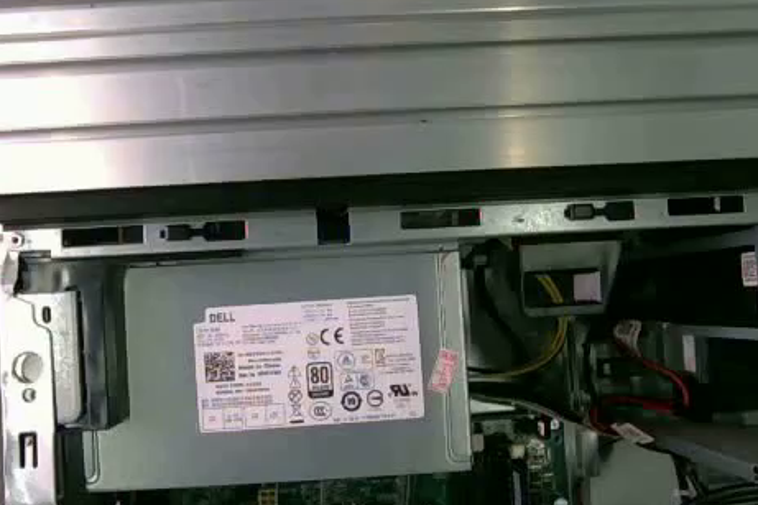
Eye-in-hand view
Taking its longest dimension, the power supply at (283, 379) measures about five inches.
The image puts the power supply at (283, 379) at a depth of nine inches.
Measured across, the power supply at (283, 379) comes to three inches.
